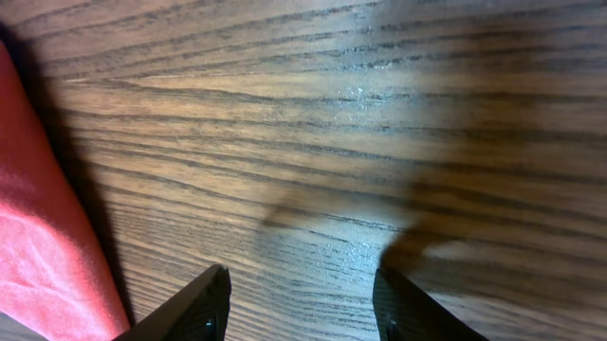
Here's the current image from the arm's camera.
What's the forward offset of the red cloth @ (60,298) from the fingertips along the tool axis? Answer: Depth-wise, along the approach, the red cloth @ (60,298) lies in front of the fingers by 4.4 centimeters.
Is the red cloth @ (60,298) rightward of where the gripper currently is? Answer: nope
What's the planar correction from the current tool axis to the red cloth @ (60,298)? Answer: Aligning the claw with the red cloth @ (60,298) in the end effector's frame takes 12.6 centimeters to the left and 5.7 centimeters down.
